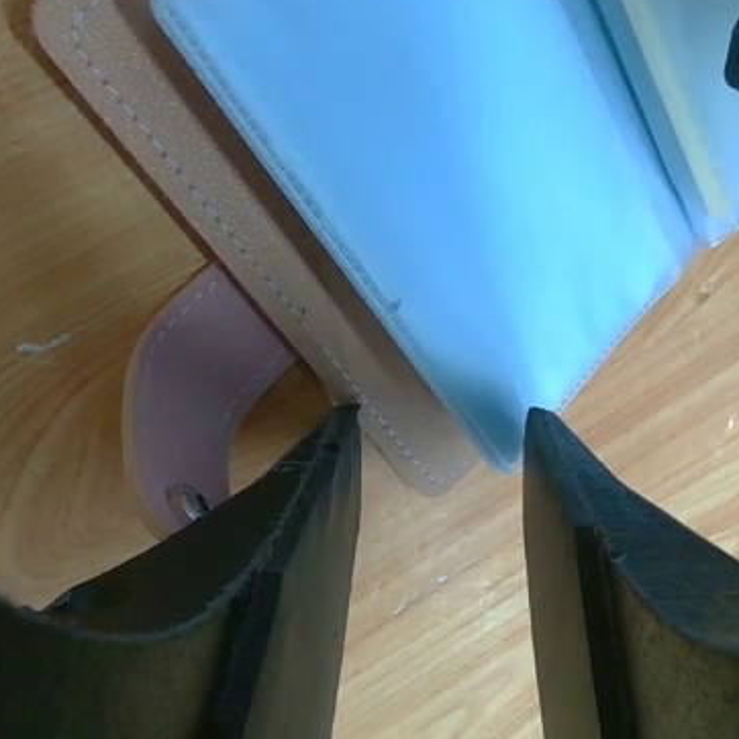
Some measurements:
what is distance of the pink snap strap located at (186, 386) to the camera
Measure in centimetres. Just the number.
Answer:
13
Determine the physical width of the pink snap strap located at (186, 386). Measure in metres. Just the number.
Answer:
0.02
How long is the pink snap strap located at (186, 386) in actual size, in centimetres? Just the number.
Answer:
3
